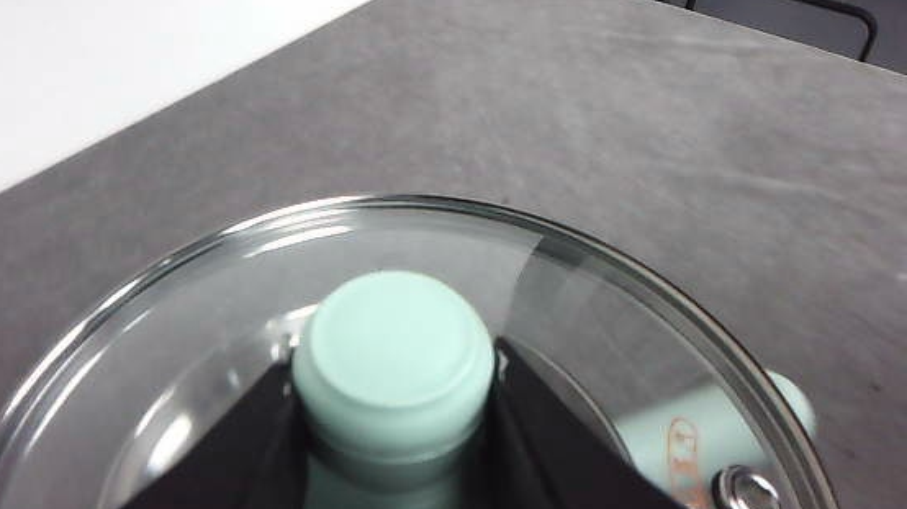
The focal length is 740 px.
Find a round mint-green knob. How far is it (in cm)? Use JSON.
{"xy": [392, 362], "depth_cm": 10.4}
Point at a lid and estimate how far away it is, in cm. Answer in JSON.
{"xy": [144, 373], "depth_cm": 16.2}
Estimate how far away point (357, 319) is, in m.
0.111
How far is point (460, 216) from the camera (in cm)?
19.2
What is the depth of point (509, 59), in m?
0.680
